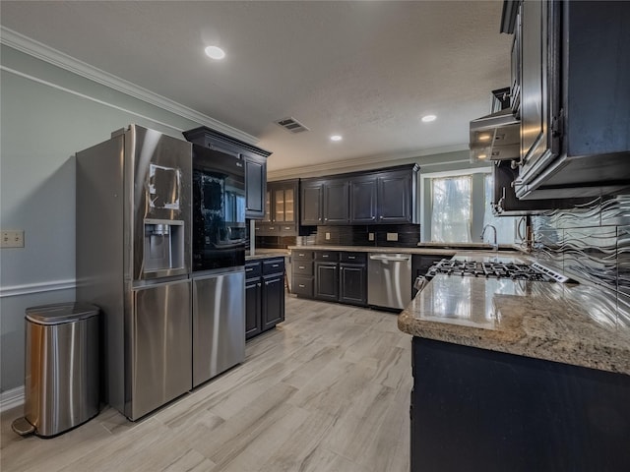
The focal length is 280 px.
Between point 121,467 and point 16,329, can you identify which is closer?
point 121,467

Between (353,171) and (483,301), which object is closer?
(483,301)

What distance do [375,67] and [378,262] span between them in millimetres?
2761

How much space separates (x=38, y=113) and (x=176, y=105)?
1110mm

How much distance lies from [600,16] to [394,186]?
12.8ft

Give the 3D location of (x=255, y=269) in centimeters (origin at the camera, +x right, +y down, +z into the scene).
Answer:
(-68, 39, 316)

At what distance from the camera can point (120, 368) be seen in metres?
1.83

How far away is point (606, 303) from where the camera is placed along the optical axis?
1.08m

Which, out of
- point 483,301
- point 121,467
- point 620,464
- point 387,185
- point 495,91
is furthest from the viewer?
point 387,185

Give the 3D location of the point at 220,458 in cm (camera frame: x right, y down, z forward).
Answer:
(-52, 121, 152)

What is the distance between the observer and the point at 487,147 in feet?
5.71

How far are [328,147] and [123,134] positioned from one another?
3001 mm

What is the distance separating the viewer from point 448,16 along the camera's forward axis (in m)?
1.72

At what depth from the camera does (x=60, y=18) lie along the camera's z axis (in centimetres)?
175

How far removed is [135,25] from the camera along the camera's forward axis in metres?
1.79

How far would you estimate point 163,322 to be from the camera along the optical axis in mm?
1927

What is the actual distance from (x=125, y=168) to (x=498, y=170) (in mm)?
2999

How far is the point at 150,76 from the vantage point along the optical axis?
7.72 feet

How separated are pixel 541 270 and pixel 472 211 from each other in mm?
2651

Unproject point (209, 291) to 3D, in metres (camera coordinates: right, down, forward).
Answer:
(-0.86, 0.45, 2.25)

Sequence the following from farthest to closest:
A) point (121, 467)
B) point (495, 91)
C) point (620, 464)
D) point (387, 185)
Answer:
point (387, 185) → point (495, 91) → point (121, 467) → point (620, 464)

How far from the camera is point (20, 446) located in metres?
1.58

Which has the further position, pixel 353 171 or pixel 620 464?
pixel 353 171
